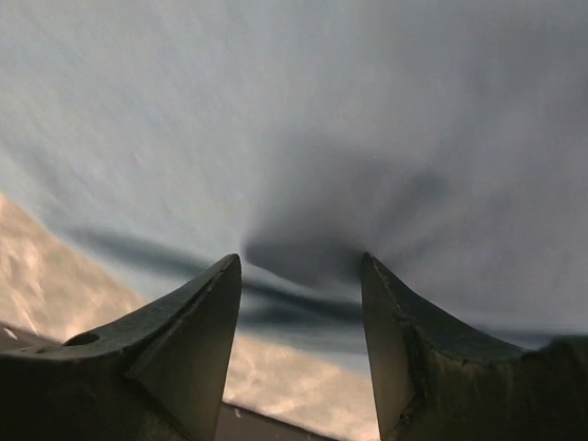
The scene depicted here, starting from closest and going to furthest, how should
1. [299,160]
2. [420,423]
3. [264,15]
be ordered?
[420,423] → [264,15] → [299,160]

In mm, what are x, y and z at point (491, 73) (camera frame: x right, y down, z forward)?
(51, -38, 103)

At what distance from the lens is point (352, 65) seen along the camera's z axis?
0.110 meters

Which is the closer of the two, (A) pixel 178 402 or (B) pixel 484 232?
(A) pixel 178 402

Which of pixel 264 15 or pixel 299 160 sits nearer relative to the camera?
pixel 264 15

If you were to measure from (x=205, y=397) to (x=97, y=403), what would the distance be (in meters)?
0.053

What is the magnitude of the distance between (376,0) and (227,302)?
0.306 ft

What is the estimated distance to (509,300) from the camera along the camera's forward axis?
14.5 centimetres

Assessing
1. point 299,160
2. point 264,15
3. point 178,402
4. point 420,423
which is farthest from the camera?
point 299,160

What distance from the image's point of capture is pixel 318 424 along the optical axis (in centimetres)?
22.3

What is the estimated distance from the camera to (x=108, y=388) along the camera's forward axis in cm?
5.8

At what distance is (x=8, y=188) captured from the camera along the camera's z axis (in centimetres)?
16.7

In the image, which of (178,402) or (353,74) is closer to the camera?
(178,402)

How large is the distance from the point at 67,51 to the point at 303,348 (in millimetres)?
144

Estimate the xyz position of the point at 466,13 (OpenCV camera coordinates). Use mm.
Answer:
(41, -50, 96)

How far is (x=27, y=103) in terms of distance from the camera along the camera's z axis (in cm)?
14.1

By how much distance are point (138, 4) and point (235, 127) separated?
42 mm

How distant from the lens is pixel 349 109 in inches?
4.61

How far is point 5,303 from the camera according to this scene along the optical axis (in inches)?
8.60

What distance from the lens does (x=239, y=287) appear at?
147 mm

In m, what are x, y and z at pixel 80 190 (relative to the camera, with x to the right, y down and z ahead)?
(-0.080, -0.011, 0.159)

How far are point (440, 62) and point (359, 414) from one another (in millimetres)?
174

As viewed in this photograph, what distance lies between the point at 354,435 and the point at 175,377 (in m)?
0.172
